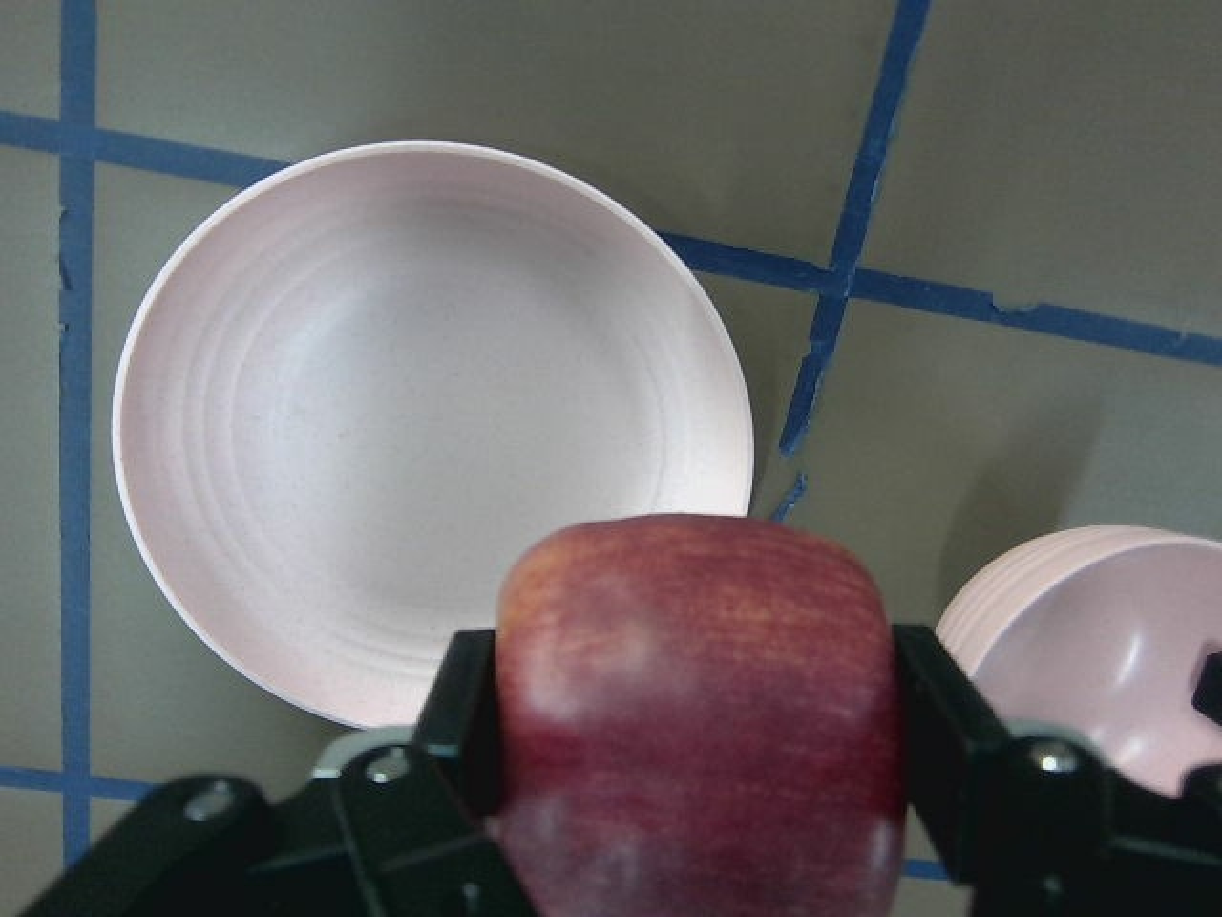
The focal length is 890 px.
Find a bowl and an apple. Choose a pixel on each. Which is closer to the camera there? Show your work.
Bowl: pixel (422, 358), depth ~ 28.8 cm
Apple: pixel (697, 688), depth ~ 12.9 cm
Depths: 12.9 < 28.8
Answer: apple
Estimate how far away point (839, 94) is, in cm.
27.5
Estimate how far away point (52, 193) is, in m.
0.27
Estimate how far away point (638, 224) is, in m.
0.26
